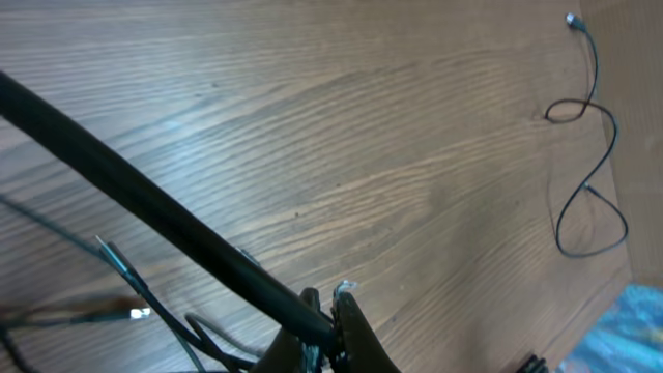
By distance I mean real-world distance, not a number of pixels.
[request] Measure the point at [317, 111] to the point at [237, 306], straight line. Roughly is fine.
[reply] 21 cm.
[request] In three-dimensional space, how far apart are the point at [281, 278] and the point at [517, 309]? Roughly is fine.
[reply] 41 cm.
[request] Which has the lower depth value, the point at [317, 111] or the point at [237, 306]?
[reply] The point at [237, 306].
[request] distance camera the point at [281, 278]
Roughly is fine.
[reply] 33 cm.
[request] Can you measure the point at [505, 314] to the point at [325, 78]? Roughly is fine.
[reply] 44 cm.
